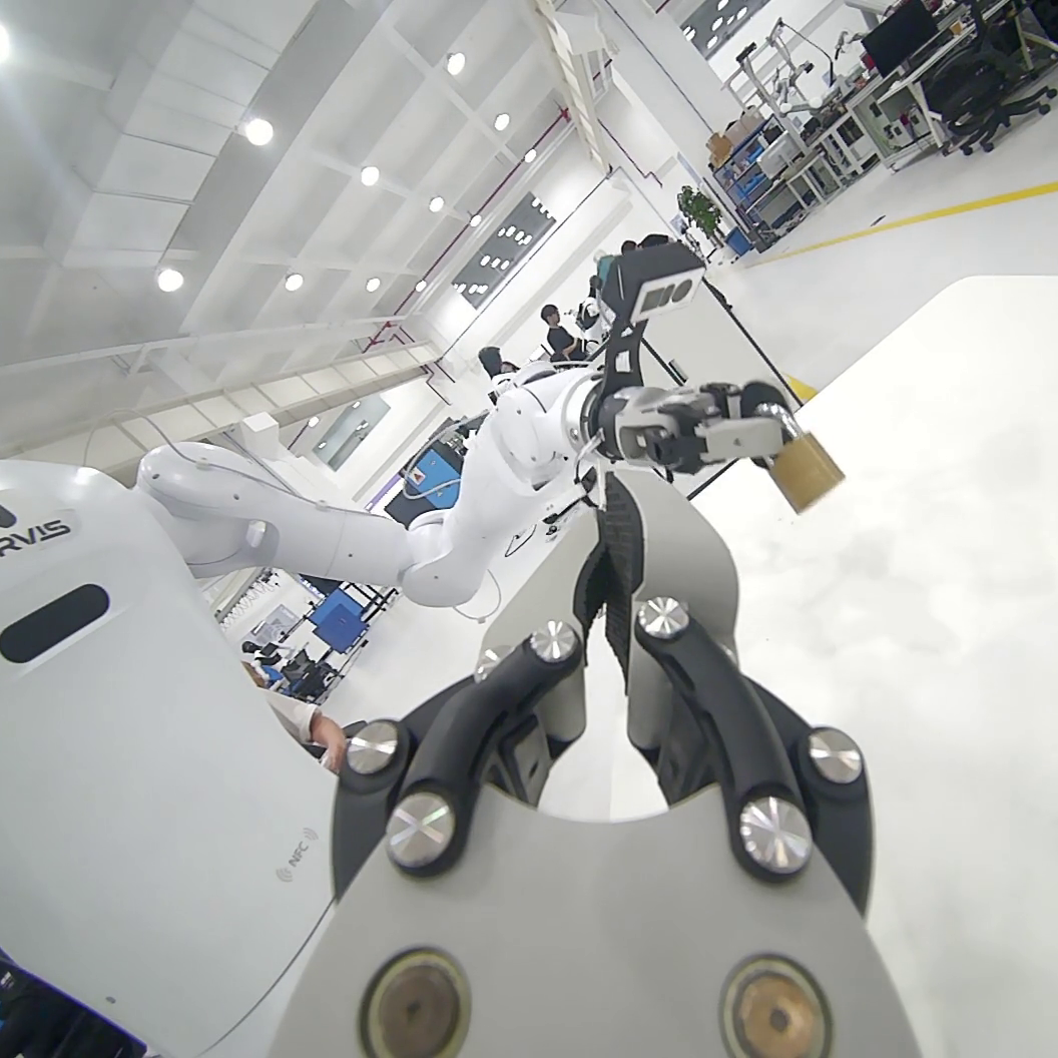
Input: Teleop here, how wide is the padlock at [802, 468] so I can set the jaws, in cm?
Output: 3.1
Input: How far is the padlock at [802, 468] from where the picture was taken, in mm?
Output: 270
